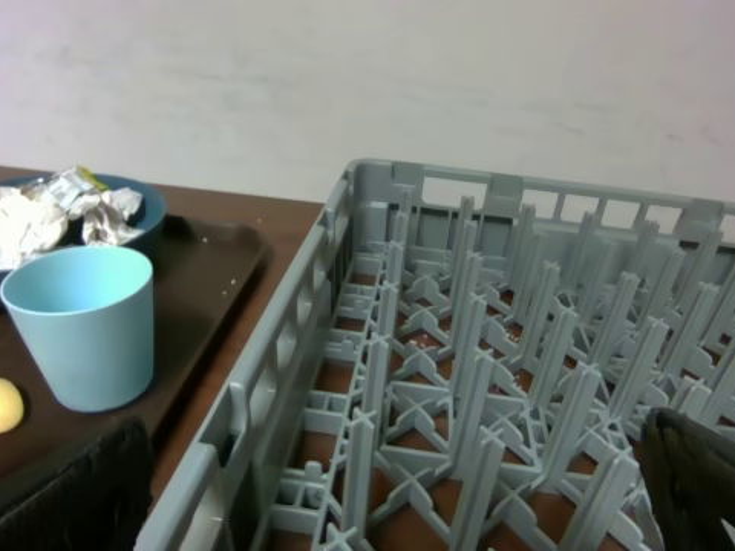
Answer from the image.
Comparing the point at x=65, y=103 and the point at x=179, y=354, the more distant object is the point at x=65, y=103.
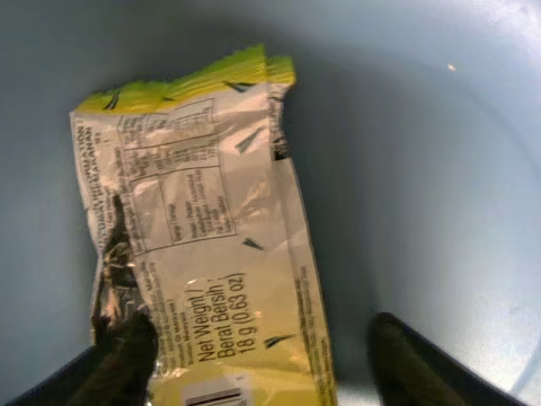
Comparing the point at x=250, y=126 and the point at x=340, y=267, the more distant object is the point at x=340, y=267.
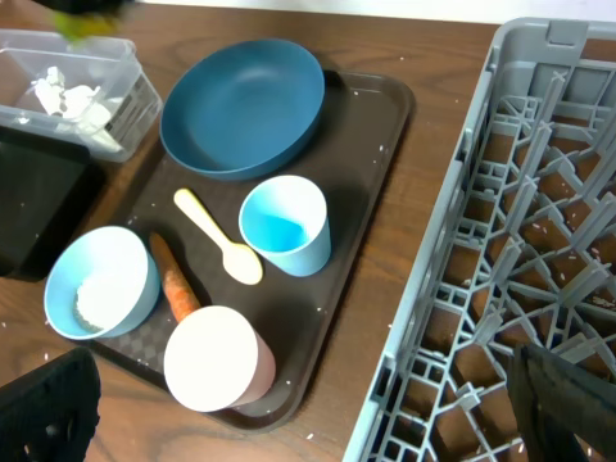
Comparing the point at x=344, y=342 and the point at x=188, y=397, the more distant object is the point at x=344, y=342.
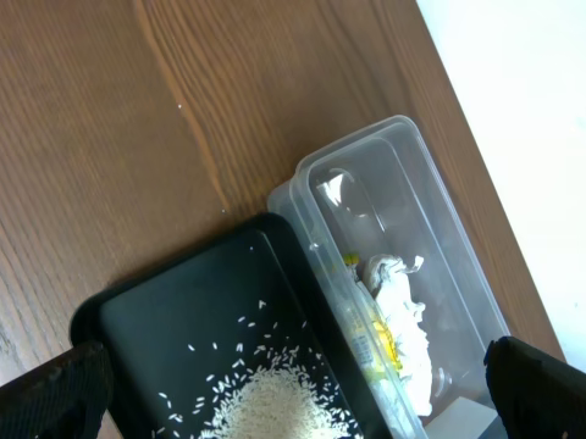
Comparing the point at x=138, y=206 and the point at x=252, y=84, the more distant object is the point at x=252, y=84.
